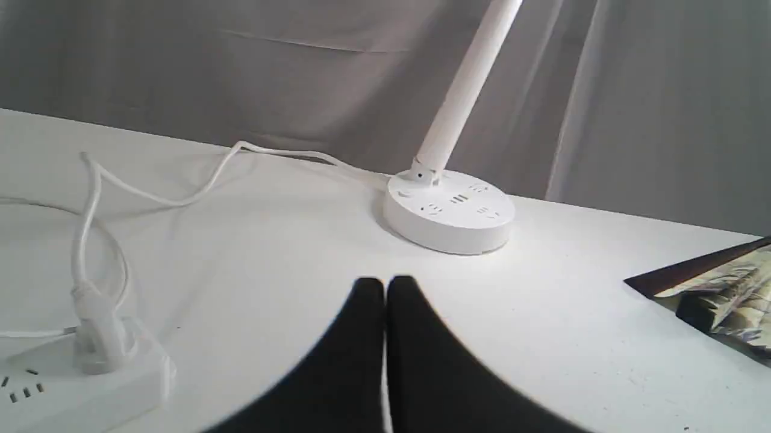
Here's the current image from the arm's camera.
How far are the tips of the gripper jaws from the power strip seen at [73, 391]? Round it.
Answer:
Around 26 cm, I'd say.
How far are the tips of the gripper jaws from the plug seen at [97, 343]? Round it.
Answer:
Around 26 cm, I'd say.
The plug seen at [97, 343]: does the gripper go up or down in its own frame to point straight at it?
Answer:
You'd move down.
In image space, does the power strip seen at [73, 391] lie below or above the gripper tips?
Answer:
The power strip seen at [73, 391] appears below the gripper tips in the 2D image.
